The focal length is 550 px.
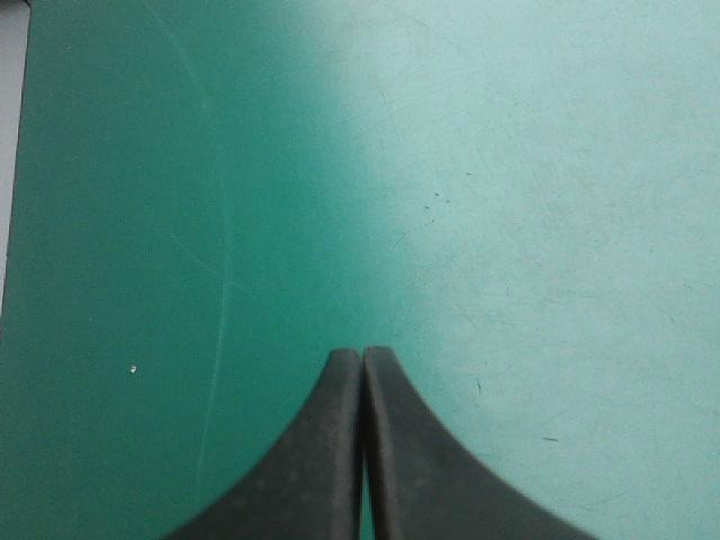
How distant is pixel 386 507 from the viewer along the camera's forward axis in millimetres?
66

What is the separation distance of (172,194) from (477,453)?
0.32 m

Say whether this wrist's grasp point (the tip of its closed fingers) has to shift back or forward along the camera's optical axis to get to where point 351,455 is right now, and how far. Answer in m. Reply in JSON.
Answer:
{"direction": "back", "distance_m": 0.038}

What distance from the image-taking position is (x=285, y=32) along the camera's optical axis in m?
0.54

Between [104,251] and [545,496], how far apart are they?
0.38 m

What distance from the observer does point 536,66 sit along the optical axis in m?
0.47

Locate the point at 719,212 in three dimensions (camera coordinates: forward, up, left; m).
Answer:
(0.390, 0.021, -0.252)

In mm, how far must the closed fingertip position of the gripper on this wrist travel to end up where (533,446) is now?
270

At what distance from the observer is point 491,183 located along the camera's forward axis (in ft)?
1.41

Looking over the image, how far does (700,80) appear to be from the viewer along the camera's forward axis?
0.44m

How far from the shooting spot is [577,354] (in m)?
0.37

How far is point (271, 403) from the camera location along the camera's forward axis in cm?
38.7

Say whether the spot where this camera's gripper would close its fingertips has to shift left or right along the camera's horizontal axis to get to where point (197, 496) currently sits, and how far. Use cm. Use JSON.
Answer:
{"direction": "left", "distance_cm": 10.5}

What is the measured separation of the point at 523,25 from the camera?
493mm

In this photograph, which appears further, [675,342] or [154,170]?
[154,170]

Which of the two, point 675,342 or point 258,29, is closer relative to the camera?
point 675,342

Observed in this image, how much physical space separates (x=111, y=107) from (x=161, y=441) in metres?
0.32

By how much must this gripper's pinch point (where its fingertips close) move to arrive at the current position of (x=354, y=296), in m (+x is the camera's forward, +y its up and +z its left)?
(0.290, -0.009, 0.002)

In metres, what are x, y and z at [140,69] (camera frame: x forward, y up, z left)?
(0.554, 0.171, 0.213)

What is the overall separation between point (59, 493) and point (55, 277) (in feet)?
0.56

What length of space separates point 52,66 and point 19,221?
18.1cm

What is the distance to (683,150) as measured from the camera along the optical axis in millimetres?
414

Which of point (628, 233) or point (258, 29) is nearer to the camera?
point (628, 233)

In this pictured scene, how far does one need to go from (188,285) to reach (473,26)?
335 millimetres

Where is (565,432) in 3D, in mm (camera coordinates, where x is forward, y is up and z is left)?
(348, -118, -130)
